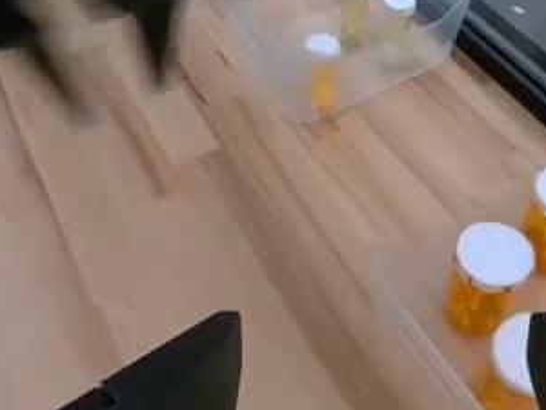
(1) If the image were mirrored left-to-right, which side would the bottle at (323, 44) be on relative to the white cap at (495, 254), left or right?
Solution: right
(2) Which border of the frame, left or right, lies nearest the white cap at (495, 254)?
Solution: right
